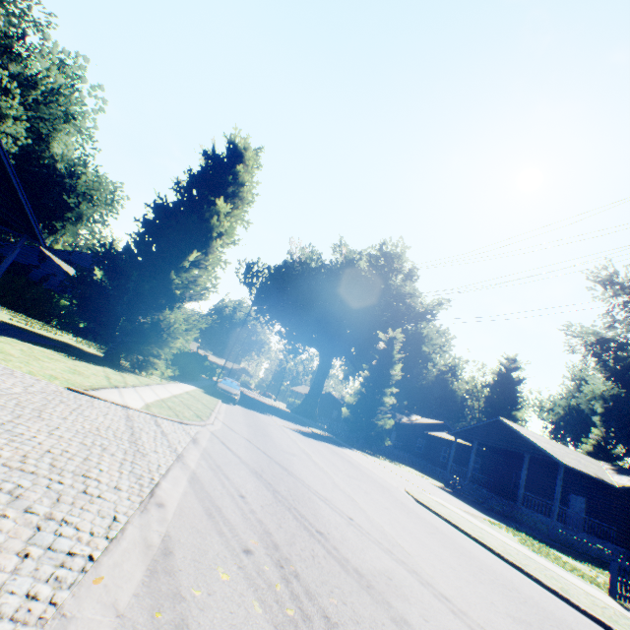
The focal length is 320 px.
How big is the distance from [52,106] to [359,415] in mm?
39204

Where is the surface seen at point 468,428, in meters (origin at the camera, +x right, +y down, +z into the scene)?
(13.58, 10.08, 27.94)

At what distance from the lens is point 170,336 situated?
18484 mm

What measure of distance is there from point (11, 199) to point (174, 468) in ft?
54.2

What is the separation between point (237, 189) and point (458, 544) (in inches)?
878

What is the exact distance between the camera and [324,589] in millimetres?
3572

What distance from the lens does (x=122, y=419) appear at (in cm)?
697

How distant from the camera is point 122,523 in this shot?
3225 millimetres

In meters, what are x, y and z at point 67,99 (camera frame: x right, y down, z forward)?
(-19.92, -17.31, 25.34)

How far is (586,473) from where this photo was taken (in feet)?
64.7

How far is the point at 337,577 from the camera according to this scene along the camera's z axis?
3.96m

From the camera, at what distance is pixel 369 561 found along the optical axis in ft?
16.0

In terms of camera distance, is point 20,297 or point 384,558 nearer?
point 384,558

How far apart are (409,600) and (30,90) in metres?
36.9

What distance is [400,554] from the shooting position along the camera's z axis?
5730 millimetres

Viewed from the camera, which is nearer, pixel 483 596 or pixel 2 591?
pixel 2 591

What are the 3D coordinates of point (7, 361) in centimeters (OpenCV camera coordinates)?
(-815, 124, 834)

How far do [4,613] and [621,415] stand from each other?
4171cm

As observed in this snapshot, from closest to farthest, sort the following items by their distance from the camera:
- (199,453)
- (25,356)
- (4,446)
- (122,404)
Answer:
(4,446)
(199,453)
(122,404)
(25,356)

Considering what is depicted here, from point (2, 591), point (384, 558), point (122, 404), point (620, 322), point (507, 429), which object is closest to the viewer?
point (2, 591)

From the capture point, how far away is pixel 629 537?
20.2 meters

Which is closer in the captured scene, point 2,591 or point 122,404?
point 2,591

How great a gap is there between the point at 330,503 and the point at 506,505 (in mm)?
21033
